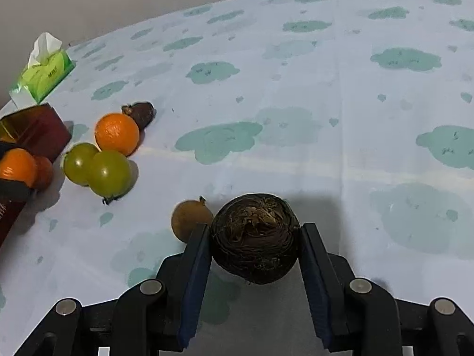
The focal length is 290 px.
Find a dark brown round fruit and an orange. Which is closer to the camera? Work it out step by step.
Dark brown round fruit: at (255, 243), depth ~ 11.0 cm
Orange: at (15, 165), depth ~ 17.4 cm
Depths: 11.0 < 17.4
Answer: dark brown round fruit
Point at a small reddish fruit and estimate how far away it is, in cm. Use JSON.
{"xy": [43, 171], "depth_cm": 23.1}
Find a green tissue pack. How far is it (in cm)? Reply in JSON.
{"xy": [42, 70], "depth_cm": 45.1}
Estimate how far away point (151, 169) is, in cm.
21.7
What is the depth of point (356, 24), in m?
0.323
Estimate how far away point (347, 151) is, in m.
0.181
